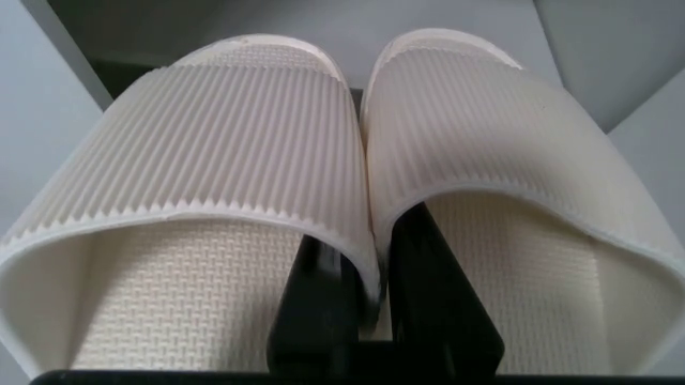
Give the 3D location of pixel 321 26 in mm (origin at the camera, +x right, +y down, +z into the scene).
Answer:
(-14, -123, 257)

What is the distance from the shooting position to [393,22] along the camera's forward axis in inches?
10.30

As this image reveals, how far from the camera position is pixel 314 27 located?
0.256 m

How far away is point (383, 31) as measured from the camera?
0.851 feet

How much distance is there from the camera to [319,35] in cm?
25.5

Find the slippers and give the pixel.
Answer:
(215,139)

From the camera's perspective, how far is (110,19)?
0.250 m

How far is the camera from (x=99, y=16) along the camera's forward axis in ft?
0.819

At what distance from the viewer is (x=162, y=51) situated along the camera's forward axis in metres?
0.243

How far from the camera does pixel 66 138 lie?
0.651 ft
